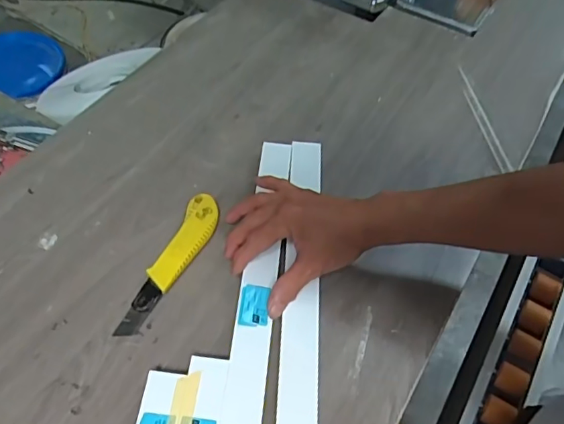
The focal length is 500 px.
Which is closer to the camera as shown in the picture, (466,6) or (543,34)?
(543,34)

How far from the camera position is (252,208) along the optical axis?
0.519 m

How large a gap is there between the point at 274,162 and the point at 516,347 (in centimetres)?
32.2

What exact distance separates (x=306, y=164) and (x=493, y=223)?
9.35 inches

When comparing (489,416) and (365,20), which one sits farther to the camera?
(365,20)

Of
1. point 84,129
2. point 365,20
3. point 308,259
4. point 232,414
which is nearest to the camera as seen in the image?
point 232,414

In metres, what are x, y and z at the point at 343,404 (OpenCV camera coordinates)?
(0.053, 0.168, 0.438)

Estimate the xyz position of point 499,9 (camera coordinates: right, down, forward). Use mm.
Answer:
(343, -319, 817)

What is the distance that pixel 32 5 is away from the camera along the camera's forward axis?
2198 millimetres

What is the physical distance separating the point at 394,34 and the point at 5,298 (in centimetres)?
62.9

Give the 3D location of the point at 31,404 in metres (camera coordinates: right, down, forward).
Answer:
(-0.218, 0.167, 0.420)

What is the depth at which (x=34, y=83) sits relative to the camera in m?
1.424

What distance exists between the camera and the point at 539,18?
0.823 m

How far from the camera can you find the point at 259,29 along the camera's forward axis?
76.6 centimetres

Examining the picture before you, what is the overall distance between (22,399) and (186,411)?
14.8cm

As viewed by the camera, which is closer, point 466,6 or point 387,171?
point 387,171

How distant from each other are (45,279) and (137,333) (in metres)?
0.116

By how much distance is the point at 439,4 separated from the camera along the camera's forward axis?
121.7 cm

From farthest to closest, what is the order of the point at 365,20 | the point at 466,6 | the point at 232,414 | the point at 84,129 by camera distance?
the point at 466,6, the point at 365,20, the point at 84,129, the point at 232,414

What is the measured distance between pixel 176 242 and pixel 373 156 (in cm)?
26.5

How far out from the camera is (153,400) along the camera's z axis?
1.352ft

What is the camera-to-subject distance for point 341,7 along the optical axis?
786 millimetres

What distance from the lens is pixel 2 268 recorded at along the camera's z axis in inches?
19.41
